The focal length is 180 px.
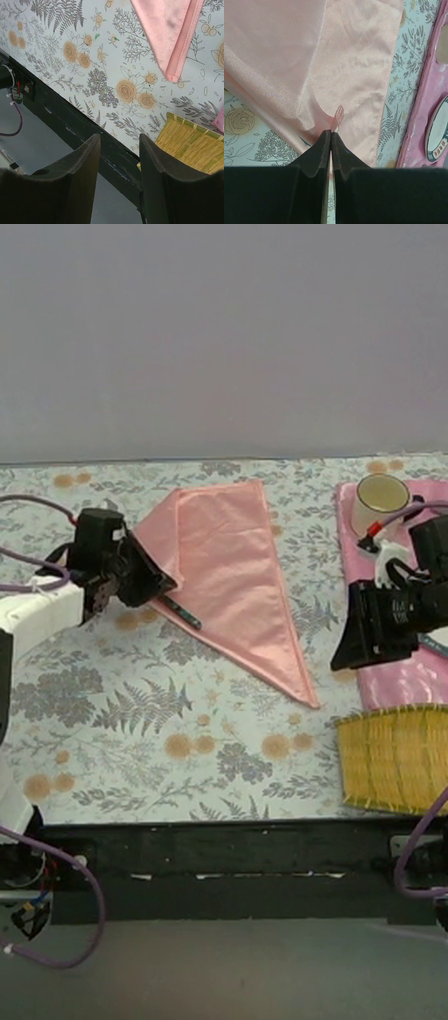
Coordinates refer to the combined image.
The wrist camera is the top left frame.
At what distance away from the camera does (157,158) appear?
90 millimetres

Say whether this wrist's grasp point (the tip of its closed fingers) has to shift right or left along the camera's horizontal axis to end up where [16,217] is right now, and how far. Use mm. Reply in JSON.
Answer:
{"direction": "left", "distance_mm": 26}

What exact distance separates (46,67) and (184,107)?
1.076 ft

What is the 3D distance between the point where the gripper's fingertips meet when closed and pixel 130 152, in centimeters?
23.4

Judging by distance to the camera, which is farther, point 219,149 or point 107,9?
point 107,9

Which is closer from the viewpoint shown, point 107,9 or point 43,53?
point 107,9

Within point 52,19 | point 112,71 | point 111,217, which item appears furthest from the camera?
point 111,217

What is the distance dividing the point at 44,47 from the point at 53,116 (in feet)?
0.58

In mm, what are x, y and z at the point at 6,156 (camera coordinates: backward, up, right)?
(-875, -207, -493)

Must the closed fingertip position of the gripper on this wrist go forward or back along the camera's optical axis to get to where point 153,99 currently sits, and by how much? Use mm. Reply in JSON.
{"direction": "forward", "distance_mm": 146}

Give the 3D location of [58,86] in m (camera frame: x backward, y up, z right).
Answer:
(-0.438, 0.061, -0.126)

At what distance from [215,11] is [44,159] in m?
0.62

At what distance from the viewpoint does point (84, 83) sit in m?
0.38

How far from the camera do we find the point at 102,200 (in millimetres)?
500

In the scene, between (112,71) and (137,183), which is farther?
(137,183)

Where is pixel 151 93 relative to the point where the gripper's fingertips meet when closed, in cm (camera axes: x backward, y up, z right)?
(-14.5, 5.0, 5.8)

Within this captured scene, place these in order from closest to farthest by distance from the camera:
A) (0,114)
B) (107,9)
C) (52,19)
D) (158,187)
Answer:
(158,187)
(107,9)
(52,19)
(0,114)

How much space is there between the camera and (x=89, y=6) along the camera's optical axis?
0.31 metres

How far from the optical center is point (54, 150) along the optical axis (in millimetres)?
566

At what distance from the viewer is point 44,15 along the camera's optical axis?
382 mm

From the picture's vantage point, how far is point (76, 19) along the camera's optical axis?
33.5cm

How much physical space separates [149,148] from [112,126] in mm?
270

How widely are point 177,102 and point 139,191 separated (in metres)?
0.23

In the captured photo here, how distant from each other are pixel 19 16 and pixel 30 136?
368 mm

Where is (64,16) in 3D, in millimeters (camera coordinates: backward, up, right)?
(-351, 180, -89)

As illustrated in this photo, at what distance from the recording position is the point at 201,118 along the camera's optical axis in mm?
258

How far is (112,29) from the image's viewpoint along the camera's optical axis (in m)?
0.30
